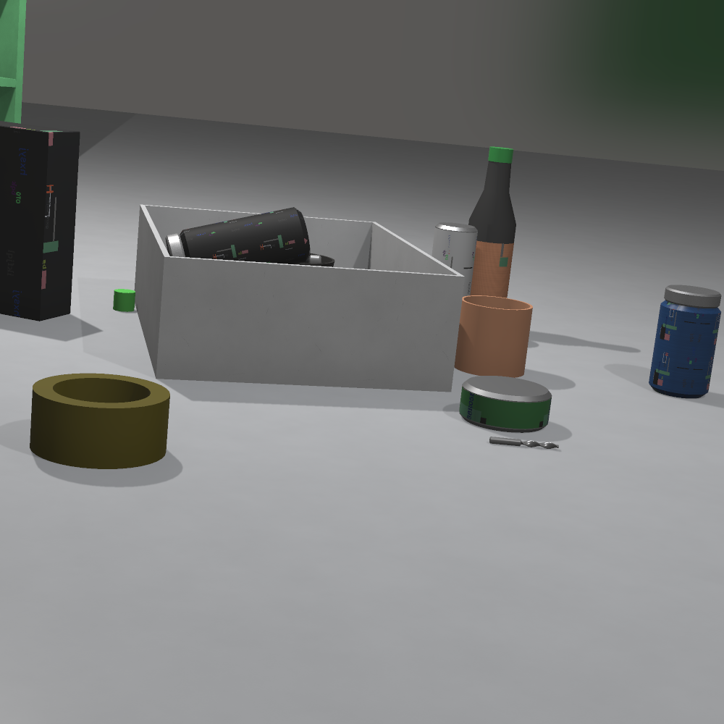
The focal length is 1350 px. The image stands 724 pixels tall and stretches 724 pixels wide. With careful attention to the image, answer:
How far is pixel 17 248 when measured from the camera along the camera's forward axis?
4.934 feet

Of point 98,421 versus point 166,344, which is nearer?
point 98,421

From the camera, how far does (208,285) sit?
1.299 m

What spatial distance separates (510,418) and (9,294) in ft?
2.017

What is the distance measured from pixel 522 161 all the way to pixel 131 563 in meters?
4.527

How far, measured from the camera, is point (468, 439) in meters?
1.210

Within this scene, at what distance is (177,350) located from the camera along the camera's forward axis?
1.307 metres

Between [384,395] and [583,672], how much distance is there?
606 mm

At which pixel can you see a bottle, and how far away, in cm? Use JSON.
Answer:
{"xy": [494, 228], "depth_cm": 167.8}

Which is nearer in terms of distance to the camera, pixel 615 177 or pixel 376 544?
pixel 376 544

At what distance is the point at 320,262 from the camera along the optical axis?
1.586 meters

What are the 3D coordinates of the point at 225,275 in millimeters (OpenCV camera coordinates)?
(-132, -83, 1300)

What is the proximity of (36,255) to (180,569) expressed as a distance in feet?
2.428

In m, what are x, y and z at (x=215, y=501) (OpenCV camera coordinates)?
(-0.106, 0.101, 0.976)

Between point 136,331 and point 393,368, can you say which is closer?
point 393,368

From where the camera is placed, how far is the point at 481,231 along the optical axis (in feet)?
5.522

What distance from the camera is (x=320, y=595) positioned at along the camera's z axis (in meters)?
0.826

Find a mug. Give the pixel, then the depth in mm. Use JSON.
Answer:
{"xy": [493, 336], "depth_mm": 1454}

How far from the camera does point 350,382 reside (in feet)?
4.439
